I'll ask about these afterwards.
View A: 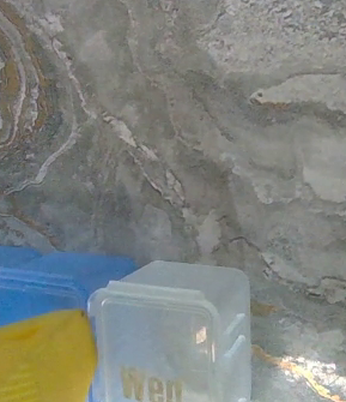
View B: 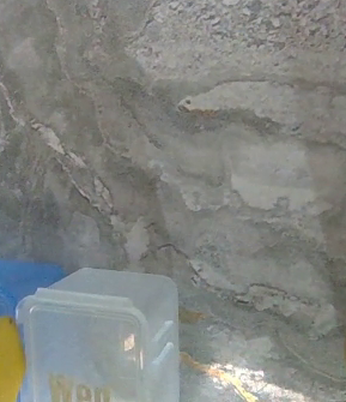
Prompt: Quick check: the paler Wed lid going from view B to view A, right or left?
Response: right

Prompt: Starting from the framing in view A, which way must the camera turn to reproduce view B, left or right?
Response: right

